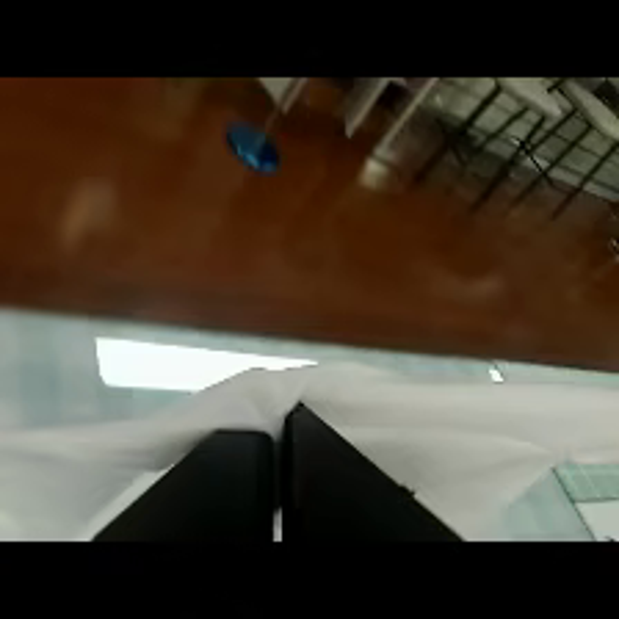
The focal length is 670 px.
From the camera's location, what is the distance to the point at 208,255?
197.2cm

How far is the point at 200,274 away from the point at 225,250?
0.548ft

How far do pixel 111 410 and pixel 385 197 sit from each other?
88.86 inches

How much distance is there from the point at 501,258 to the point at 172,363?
2477 millimetres

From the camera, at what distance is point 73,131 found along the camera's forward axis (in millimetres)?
2016

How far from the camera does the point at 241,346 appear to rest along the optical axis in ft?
2.75

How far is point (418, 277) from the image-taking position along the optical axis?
2.50m

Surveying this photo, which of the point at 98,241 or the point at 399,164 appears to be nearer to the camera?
the point at 98,241

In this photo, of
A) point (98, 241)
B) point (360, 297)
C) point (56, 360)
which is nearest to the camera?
point (56, 360)

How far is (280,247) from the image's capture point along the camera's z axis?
218.3 centimetres

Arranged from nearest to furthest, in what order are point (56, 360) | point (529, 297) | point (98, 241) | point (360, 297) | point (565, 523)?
point (56, 360) → point (565, 523) → point (98, 241) → point (360, 297) → point (529, 297)

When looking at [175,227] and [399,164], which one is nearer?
[175,227]

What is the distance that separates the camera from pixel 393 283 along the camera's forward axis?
2.38m

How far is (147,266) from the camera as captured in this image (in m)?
1.81

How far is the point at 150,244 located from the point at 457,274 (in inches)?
52.20

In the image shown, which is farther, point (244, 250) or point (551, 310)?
point (551, 310)

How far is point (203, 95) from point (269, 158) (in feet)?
1.20

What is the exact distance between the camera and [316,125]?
2869 millimetres

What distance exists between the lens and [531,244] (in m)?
3.24

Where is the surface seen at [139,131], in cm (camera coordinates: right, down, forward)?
(-49.2, -62.6, 219.3)

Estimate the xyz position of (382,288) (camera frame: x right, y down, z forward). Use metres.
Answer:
(0.328, -0.110, 2.318)

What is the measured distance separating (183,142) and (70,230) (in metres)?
0.69

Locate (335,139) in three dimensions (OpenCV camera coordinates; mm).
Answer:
(205, -786, 2883)
